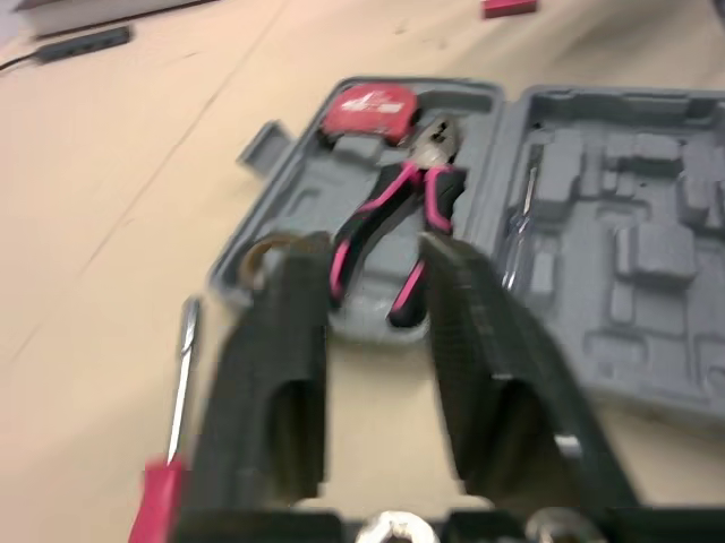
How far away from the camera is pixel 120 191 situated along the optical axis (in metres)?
0.353

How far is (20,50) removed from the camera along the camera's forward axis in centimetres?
56.4

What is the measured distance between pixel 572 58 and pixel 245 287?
310 millimetres

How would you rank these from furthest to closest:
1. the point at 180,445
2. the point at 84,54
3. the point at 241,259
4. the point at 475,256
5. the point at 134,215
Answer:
the point at 84,54
the point at 134,215
the point at 241,259
the point at 180,445
the point at 475,256

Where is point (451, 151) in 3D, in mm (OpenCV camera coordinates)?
(52, -72, 266)

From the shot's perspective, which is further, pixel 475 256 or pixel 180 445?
pixel 180 445

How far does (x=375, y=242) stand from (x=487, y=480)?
0.170 meters

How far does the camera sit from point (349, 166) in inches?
11.24

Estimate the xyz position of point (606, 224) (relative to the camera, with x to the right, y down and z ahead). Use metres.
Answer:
(0.118, -0.023, 0.214)

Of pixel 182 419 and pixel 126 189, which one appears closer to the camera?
pixel 182 419

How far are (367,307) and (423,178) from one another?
9.0cm

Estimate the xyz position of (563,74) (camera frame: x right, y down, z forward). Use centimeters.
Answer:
(15.1, -15.0, 33.4)

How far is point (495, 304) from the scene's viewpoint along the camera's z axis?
0.070 metres

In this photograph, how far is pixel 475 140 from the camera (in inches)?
10.71

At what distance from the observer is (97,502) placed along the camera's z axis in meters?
0.180

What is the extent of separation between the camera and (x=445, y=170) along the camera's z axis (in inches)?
9.74

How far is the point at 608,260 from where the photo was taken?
200 mm

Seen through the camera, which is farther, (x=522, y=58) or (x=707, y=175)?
(x=522, y=58)

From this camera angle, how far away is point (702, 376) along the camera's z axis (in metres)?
0.157

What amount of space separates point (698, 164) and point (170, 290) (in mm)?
295

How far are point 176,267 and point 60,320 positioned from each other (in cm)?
7.4

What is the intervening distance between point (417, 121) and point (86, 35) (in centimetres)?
57.5

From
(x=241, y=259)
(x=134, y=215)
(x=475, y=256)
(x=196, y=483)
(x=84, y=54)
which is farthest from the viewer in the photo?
(x=84, y=54)
